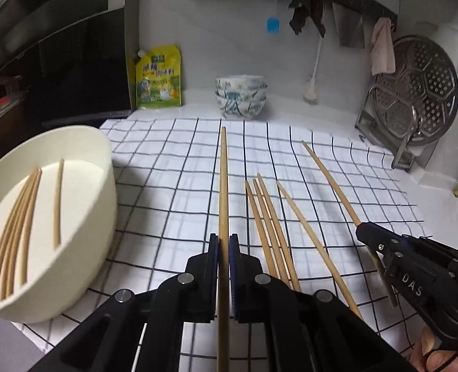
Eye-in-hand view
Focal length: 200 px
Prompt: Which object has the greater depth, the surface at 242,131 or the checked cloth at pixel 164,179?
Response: surface at 242,131

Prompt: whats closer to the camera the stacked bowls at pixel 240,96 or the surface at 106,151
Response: surface at 106,151

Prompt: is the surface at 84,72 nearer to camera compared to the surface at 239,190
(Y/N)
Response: N.

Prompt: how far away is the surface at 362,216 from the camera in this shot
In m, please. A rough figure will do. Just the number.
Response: 0.25

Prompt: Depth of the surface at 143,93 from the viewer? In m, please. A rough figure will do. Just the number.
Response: 0.46

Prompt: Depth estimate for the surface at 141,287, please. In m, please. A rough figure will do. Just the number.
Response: 0.16

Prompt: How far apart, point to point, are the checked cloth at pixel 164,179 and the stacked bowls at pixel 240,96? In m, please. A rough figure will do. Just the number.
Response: 0.23

